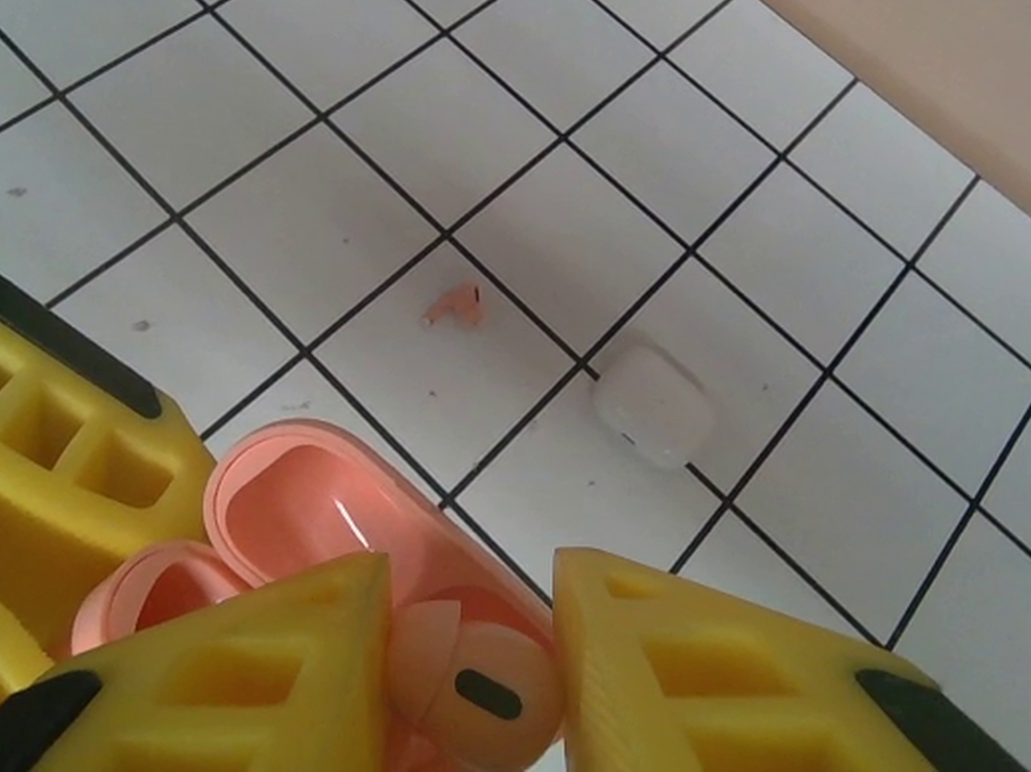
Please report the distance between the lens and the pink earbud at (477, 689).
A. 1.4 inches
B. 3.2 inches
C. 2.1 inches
B
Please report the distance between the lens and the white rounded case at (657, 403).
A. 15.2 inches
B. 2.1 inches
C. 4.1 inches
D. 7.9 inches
A
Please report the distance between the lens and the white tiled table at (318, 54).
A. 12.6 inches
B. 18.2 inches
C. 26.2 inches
B
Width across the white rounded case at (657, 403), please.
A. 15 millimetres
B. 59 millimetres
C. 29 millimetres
B
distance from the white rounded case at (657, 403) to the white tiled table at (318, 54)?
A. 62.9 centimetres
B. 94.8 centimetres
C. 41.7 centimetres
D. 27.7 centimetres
D
